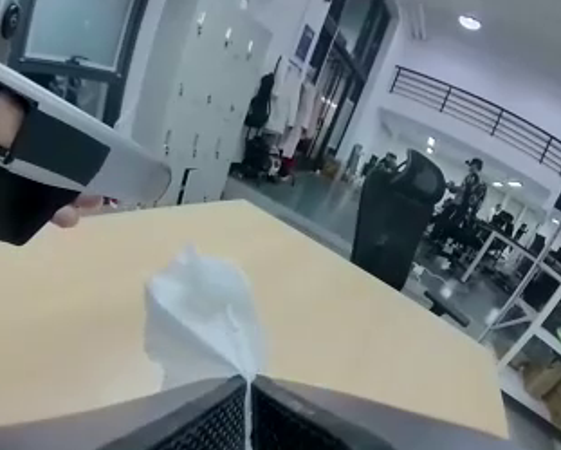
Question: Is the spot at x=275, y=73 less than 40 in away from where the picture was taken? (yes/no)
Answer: no

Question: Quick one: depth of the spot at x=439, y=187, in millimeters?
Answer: Its depth is about 1052 mm.

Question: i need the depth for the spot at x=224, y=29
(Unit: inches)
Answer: Roughly 68.6 in.

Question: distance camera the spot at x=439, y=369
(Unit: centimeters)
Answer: 50.0 cm from the camera.

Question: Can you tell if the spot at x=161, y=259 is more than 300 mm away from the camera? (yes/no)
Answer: yes

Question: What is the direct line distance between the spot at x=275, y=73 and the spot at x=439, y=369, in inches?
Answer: Best guess: 117.2 in.

